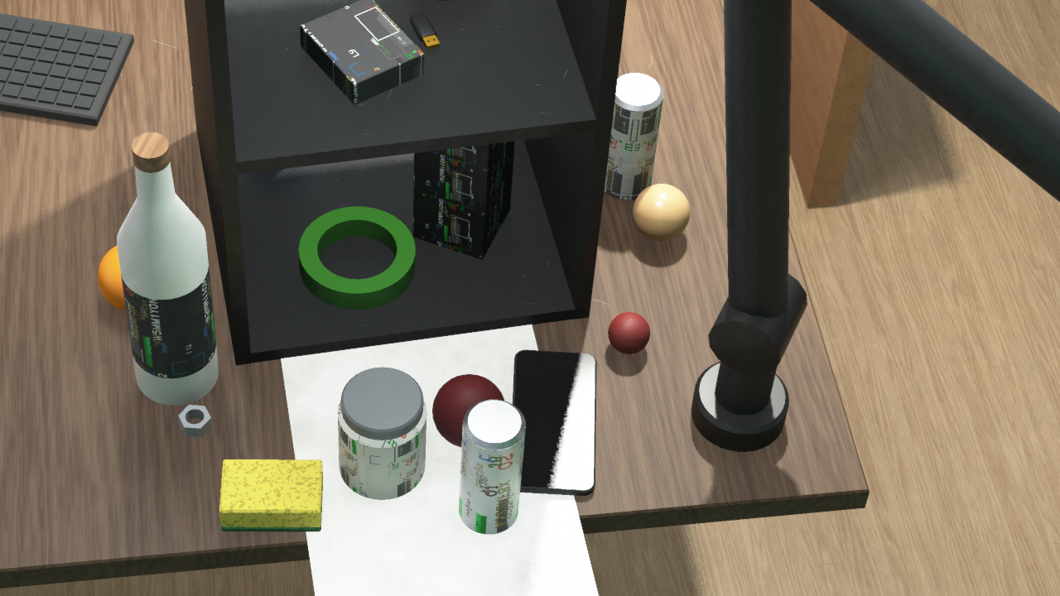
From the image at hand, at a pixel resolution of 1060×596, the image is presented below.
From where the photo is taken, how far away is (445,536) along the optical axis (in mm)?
1841

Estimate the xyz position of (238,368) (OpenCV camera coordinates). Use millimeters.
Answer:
(-272, 66, 1950)

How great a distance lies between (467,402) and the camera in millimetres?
1858

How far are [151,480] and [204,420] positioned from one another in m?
0.074

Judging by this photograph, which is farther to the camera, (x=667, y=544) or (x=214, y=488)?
(x=667, y=544)

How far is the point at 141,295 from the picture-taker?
5.923ft

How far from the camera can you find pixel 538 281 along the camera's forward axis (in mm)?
2021

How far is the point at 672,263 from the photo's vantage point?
2.064 m

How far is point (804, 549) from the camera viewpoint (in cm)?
270.0

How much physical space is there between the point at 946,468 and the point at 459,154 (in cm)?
112.1

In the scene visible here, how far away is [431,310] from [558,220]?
0.153m

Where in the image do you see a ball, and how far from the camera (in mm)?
[628,333], 1958 mm

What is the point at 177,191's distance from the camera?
2091 millimetres

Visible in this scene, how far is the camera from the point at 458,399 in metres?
1.861

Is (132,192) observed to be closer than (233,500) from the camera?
No

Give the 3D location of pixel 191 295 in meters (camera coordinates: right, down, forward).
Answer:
(-0.293, -0.003, 1.816)

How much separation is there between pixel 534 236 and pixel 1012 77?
63.4 centimetres

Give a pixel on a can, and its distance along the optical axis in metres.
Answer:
[491,466], 1.763 metres

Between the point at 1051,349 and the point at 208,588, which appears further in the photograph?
the point at 1051,349
